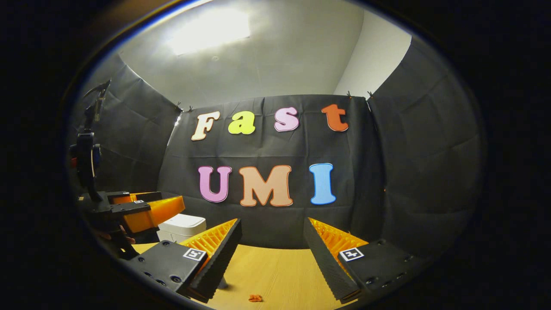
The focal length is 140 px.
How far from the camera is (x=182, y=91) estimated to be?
1774mm

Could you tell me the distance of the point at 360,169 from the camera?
2.529 feet

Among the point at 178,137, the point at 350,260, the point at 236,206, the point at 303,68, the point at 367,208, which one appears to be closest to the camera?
the point at 350,260

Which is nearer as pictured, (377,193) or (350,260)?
(350,260)

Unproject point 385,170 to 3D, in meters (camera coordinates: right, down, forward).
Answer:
(0.764, 0.014, 0.723)

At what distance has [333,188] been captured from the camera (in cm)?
78.5

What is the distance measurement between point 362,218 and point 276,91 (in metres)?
2.329

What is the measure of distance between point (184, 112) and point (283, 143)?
54.27 inches

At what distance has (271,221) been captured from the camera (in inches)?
32.14

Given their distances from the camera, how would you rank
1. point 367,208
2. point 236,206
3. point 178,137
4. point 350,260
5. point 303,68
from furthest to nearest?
point 303,68 → point 178,137 → point 236,206 → point 367,208 → point 350,260

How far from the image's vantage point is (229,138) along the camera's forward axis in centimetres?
107.1

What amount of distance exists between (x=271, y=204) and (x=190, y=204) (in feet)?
2.130

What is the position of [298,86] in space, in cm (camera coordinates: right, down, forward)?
(43.8, -152.5, 196.1)

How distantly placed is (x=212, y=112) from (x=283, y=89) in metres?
1.401

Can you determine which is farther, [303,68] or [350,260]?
[303,68]

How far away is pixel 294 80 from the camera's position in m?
1.834

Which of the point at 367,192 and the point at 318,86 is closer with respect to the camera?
the point at 367,192

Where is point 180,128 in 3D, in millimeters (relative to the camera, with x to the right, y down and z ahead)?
(-989, -492, 1260)

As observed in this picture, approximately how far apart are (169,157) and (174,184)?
0.359 meters

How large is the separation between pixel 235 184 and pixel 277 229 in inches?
17.13

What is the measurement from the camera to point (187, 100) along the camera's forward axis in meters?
2.022

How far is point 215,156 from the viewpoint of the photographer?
103.2cm

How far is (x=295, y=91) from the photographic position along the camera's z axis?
81.39 inches
